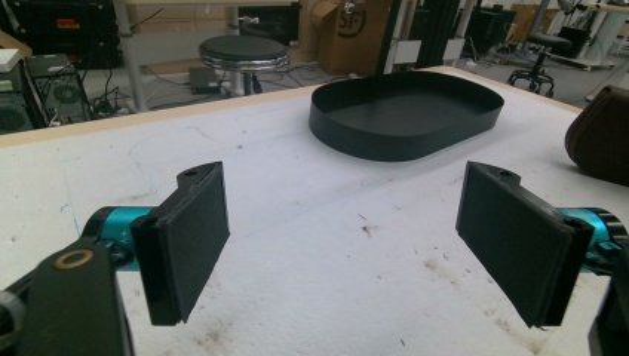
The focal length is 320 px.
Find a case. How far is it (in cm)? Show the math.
Pixel: (604, 134)
Opposite edges: (596, 95), (596, 177)
Span in pixels = 177 − 95 = 82 px
Physical span ≈ 8.5 cm
Distance = focal length × physical span / span in pixels = 320 × 8.5 / 82 = 33.2 cm
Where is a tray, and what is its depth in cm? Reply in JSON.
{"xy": [404, 111], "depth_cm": 44.4}
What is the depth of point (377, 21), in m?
2.519
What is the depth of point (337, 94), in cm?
42.5
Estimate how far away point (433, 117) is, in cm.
43.7
